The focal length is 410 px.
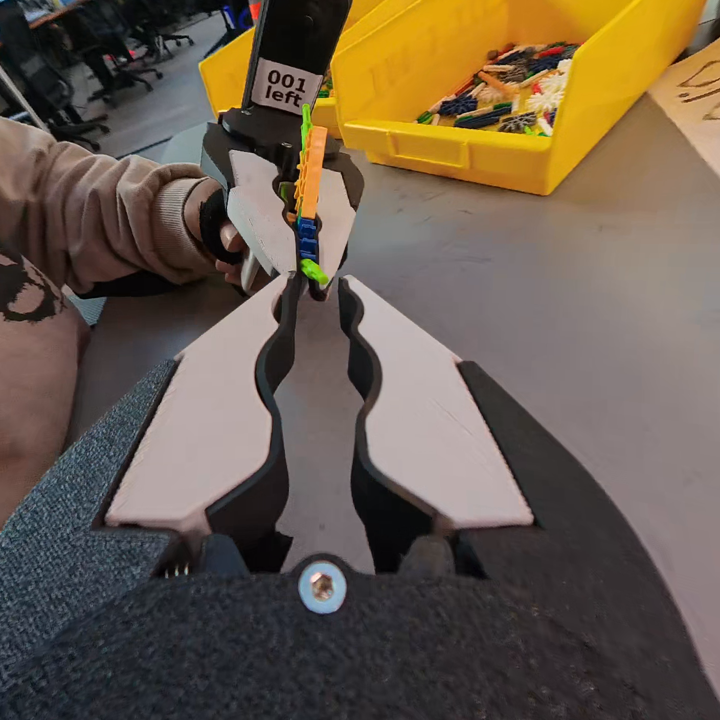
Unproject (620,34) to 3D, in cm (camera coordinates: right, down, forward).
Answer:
(16.3, -20.8, 26.1)

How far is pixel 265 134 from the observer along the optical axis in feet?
0.732

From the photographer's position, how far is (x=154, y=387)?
3.35 inches

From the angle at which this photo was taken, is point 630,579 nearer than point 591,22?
Yes

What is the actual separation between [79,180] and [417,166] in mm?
305

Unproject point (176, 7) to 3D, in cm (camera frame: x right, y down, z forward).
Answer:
(-171.9, -328.3, 339.6)

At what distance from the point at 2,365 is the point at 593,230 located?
412 mm

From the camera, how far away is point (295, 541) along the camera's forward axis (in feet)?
0.691

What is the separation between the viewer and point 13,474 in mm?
239

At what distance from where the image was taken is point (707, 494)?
187 millimetres

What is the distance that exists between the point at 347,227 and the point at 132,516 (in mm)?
162

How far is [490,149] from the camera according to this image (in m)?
0.296

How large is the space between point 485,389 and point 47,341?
0.340 m

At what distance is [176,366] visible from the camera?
91 mm

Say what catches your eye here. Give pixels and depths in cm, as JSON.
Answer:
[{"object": "grey table", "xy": [548, 311], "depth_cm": 25.8}]

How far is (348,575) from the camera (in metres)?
0.057
